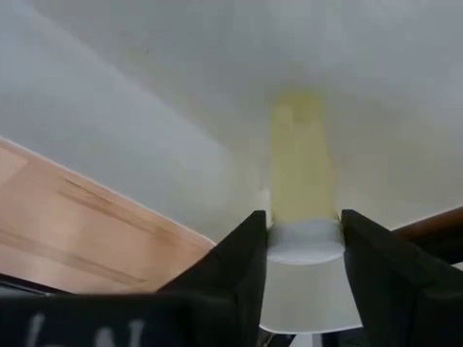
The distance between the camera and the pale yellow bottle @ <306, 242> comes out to 9.3cm.
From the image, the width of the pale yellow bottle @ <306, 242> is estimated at 2.1cm.
